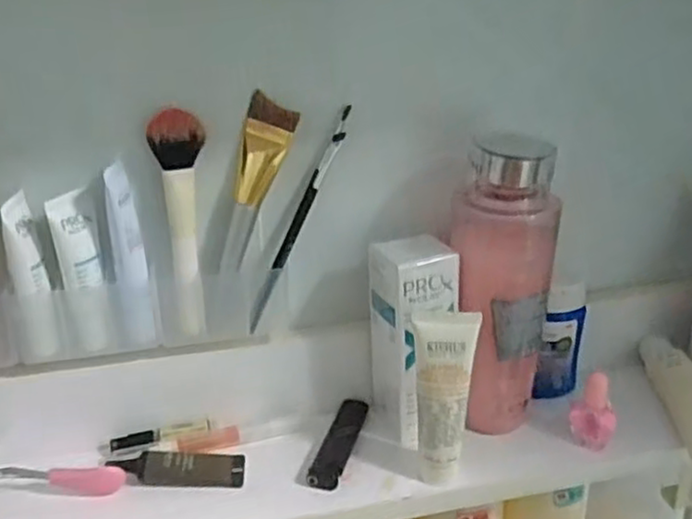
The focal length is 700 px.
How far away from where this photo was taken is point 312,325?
0.461 m

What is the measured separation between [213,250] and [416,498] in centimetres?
18.9

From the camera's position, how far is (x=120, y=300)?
16.16 inches

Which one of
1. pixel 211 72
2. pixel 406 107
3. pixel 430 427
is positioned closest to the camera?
pixel 430 427

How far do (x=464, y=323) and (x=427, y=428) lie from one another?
6.8 centimetres

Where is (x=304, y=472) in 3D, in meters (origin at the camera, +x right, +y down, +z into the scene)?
(-0.025, 0.127, 0.420)

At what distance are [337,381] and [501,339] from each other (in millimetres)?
117

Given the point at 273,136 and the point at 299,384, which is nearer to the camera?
the point at 273,136

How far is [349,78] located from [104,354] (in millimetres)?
244

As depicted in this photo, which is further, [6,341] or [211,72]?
[211,72]

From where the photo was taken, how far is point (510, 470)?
43.7 centimetres

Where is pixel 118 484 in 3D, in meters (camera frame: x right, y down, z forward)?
(-0.134, 0.132, 0.414)

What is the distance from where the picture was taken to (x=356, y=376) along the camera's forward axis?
1.556ft

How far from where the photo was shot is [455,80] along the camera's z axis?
521 mm

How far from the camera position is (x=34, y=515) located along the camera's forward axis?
0.397 metres

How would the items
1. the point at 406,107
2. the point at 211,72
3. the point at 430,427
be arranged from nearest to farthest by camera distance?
the point at 430,427 < the point at 211,72 < the point at 406,107

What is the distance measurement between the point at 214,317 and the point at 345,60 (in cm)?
19.8

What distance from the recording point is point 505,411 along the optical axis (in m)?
0.447

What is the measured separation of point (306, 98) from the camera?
18.75 inches

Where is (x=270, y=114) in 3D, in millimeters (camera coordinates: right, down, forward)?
(-44, -84, 406)

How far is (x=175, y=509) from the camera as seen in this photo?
1.322ft

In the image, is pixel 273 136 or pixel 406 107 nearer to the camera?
pixel 273 136

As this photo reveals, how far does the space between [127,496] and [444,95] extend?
0.347 m
